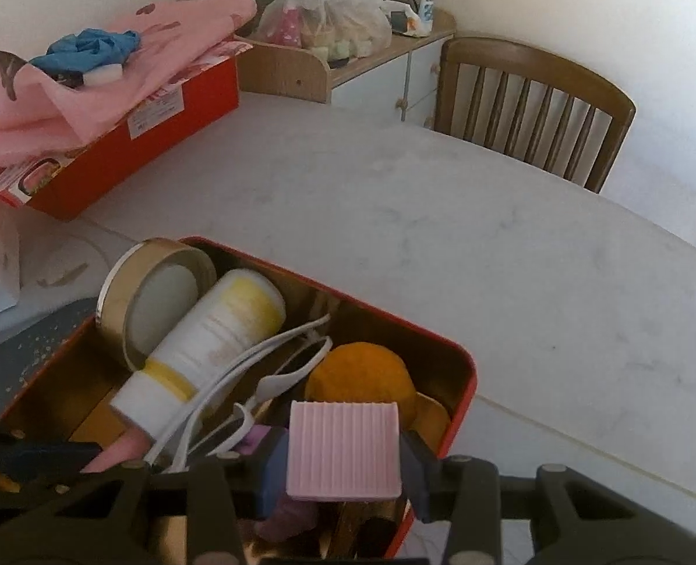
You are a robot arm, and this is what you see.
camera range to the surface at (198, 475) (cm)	8.1
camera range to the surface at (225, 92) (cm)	48.9
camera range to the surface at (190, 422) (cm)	17.0
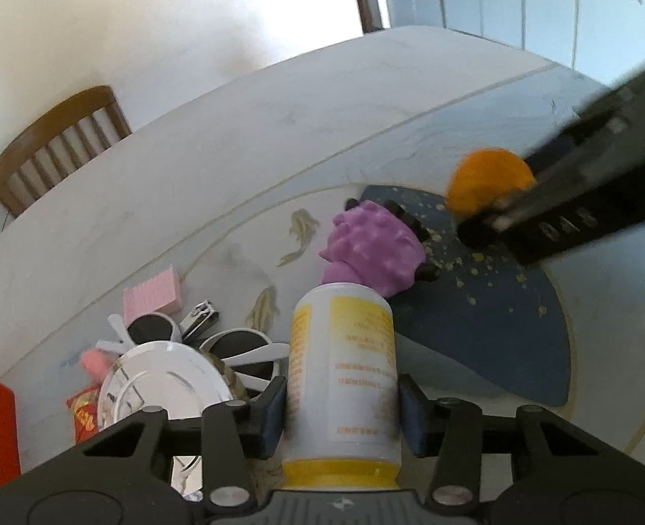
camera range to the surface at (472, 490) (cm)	5.3
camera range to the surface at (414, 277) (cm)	18.0
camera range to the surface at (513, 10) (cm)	160.8
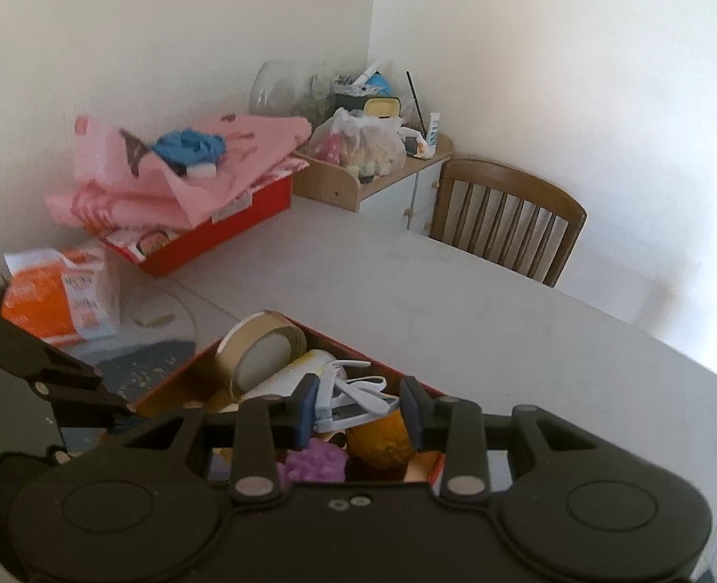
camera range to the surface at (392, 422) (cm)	21.7
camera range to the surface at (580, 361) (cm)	35.6
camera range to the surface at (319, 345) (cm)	27.8
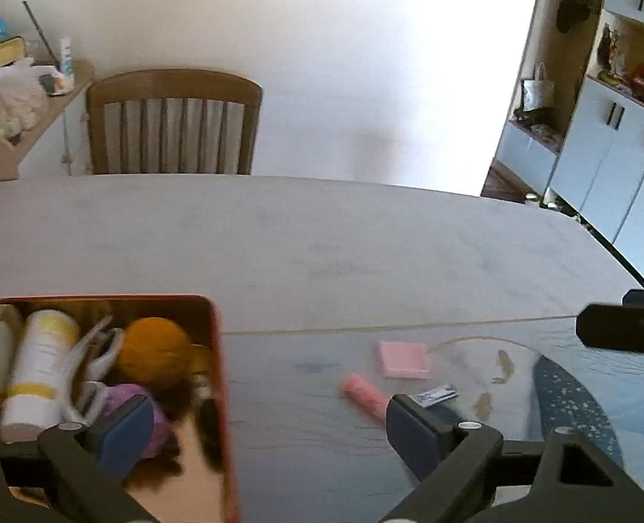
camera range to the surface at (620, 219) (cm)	205.0
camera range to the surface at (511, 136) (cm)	291.4
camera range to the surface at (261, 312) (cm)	40.0
